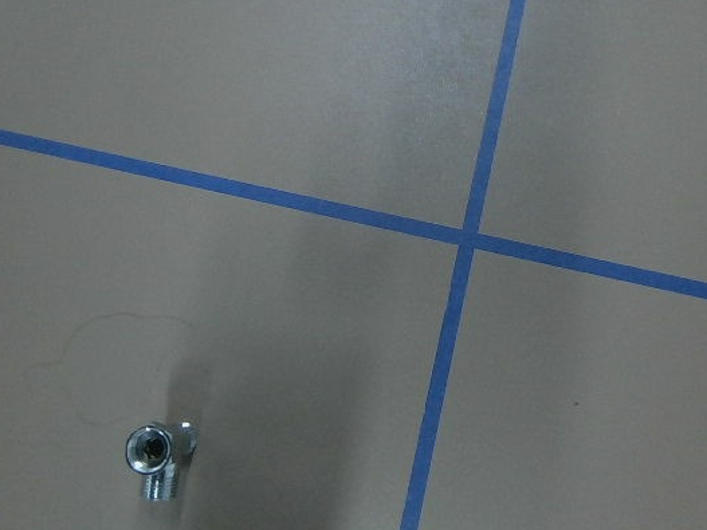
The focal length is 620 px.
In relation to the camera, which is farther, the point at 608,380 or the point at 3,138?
the point at 3,138

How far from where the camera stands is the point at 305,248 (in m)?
0.39

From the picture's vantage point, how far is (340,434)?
1.231 feet

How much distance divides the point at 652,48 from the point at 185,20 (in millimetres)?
316

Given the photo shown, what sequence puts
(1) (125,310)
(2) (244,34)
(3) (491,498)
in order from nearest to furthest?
(3) (491,498) → (1) (125,310) → (2) (244,34)

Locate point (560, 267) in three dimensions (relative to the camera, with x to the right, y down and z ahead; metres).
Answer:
(0.129, 0.002, 0.387)

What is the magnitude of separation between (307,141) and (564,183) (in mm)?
168

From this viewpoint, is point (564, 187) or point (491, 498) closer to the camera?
point (491, 498)

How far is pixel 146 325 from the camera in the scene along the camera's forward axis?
38.9 centimetres

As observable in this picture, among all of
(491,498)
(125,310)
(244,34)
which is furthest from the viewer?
(244,34)

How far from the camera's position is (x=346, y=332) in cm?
38.5

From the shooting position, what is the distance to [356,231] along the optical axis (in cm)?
39.4

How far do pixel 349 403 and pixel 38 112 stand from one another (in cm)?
28.4

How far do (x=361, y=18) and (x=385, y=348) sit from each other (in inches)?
8.78

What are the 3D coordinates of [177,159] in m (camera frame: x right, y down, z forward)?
(-0.116, -0.070, 0.405)

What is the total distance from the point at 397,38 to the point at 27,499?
0.37 meters

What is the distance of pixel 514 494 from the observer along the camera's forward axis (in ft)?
1.21

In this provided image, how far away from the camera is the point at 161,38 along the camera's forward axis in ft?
1.38

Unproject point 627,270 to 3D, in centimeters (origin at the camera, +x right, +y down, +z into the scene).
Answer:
(17.0, 0.3, 38.5)

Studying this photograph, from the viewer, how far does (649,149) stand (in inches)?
15.62

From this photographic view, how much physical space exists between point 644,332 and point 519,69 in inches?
7.32

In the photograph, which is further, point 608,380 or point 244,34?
point 244,34

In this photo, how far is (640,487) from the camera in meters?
0.37
